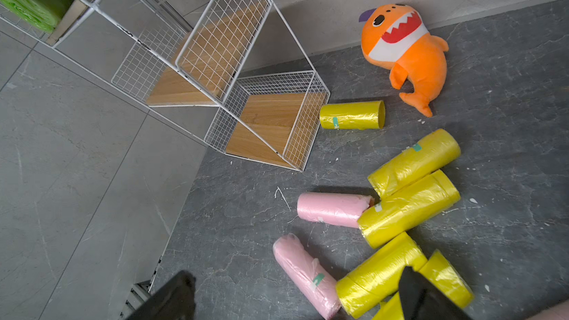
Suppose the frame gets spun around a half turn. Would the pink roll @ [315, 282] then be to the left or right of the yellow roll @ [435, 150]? Right.
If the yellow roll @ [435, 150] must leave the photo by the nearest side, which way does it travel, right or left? Right.
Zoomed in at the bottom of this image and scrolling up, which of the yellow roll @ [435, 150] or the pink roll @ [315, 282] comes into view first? The pink roll.
